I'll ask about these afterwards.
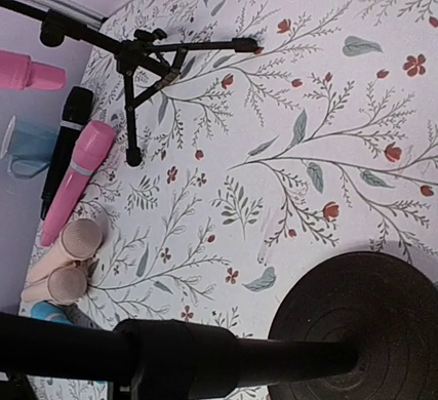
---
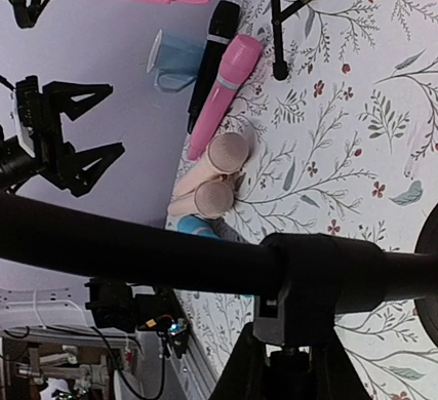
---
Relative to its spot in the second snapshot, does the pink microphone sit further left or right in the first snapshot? Left.
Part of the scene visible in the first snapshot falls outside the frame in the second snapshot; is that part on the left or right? Right.
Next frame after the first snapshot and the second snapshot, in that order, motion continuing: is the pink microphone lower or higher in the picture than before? Higher.
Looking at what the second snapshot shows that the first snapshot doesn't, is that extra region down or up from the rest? Down.
